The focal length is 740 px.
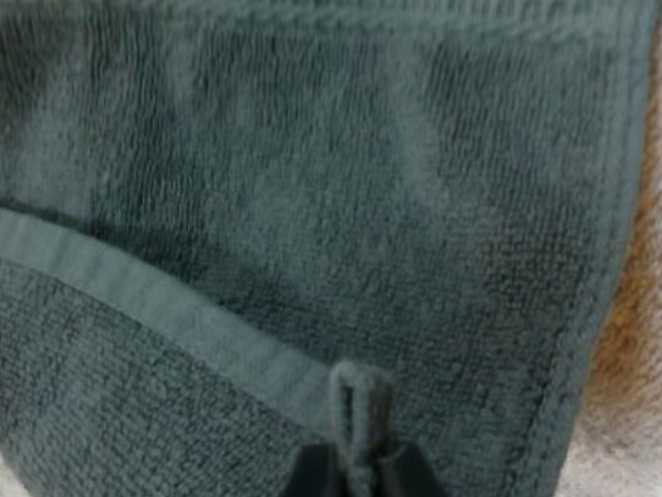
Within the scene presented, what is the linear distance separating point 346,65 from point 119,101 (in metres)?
0.054

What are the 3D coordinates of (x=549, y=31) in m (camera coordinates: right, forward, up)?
(0.041, 0.140, 0.040)

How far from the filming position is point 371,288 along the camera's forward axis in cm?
15.1

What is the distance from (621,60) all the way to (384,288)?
0.061m

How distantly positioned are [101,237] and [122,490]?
6.0 centimetres

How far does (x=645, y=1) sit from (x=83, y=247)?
12.4 cm

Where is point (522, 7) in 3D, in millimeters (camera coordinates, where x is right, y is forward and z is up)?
(36, 141, 45)

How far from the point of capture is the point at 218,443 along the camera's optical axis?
139 mm

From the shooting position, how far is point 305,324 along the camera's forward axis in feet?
0.507

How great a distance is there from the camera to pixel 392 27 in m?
0.150

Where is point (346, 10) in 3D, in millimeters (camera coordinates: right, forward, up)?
(3, 153, 49)

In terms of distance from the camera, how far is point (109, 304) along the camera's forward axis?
16.0 centimetres

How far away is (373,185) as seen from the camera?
15.2 centimetres

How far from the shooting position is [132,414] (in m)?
0.146

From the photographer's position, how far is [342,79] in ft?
0.509

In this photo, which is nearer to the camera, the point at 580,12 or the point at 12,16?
the point at 580,12

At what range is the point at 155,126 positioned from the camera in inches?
6.62

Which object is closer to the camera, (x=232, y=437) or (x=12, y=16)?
(x=232, y=437)

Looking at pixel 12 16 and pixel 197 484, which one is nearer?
pixel 197 484

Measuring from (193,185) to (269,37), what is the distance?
0.036m

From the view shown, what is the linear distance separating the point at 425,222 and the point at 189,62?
0.063 meters
